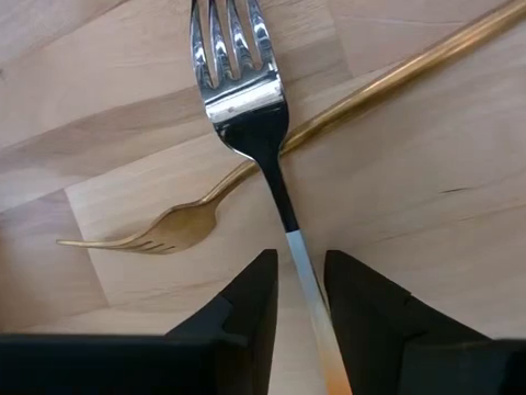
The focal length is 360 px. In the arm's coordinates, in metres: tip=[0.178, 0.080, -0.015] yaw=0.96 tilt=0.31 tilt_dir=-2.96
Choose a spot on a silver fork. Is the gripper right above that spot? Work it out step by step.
Silver fork: pixel (244, 92)
Spot straight below the gripper: (301, 262)
Error right in the image ~ -0.016 m
Error up in the image ~ 0.050 m
Image right, in the arm's axes = (cos(yaw), sin(yaw)) = (cos(0.96), sin(0.96)) = (0.574, 0.819)
Image up, in the arm's axes = (-sin(yaw), cos(yaw)) = (-0.819, 0.574)
Move = error right * image right + error up * image up = -0.016 * (0.574, 0.819) + 0.050 * (-0.819, 0.574) = (-0.050, 0.016) m
New position = tip + move = (0.178, 0.080) + (-0.050, 0.016) = (0.128, 0.096) m
Distance to move = sqrt((-0.050)**2 + 0.016**2) = 0.052 m
Lined up (within 0.02 m)? 0.052 >= 0.02, so no
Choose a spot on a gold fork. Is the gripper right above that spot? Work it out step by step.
Gold fork: pixel (185, 224)
Spot straight below the gripper: (301, 262)
Error right in the image ~ -0.039 m
Error up in the image ~ 0.010 m
Image right, in the arm's axes = (cos(yaw), sin(yaw)) = (cos(0.96), sin(0.96)) = (0.574, 0.819)
Image up, in the arm's axes = (-sin(yaw), cos(yaw)) = (-0.819, 0.574)
Move = error right * image right + error up * image up = -0.039 * (0.574, 0.819) + 0.010 * (-0.819, 0.574) = (-0.031, -0.026) m
New position = tip + move = (0.178, 0.080) + (-0.031, -0.026) = (0.147, 0.054) m
Distance to move = sqrt((-0.031)**2 + (-0.026)**2) = 0.040 m
Lined up (within 0.02 m)? 0.040 >= 0.02, so no
